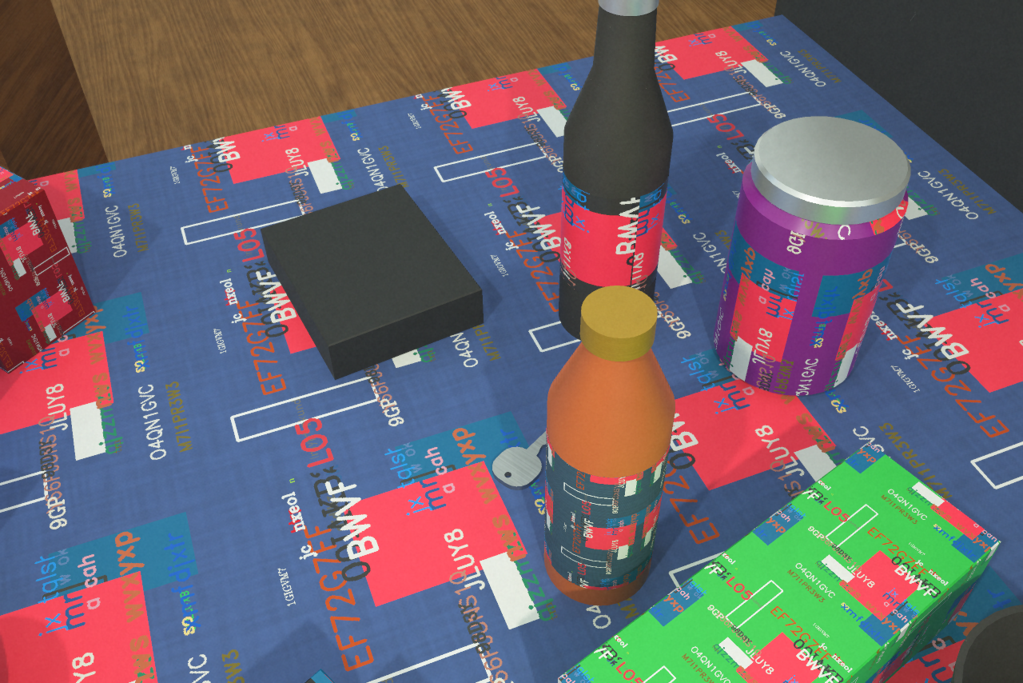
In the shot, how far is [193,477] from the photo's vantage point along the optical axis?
1.850ft

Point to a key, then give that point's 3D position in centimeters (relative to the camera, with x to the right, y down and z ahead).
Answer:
(519, 465), at (0.5, 6.9, 56.3)

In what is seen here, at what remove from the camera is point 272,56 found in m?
2.653

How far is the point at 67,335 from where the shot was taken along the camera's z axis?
64.4cm

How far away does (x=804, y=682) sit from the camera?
40.5cm

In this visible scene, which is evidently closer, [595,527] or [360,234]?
[595,527]

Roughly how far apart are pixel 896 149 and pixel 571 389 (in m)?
0.240

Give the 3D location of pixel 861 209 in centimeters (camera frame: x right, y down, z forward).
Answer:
(17.3, -6.5, 50.0)

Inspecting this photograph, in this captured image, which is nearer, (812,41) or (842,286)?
(842,286)

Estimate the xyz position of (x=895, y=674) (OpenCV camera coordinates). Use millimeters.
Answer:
(182, 158, 478)

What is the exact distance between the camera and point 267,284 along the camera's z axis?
67.6 centimetres

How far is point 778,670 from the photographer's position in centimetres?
40.8

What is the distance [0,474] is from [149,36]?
2.447m

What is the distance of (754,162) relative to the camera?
0.530 m

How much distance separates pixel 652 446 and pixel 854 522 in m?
0.109

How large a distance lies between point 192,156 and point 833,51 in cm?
54.3

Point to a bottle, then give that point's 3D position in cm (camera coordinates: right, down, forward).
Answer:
(607,451), at (3.9, 4.5, 41.7)

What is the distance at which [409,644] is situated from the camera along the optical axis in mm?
492

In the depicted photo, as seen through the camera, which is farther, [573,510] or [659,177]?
[659,177]
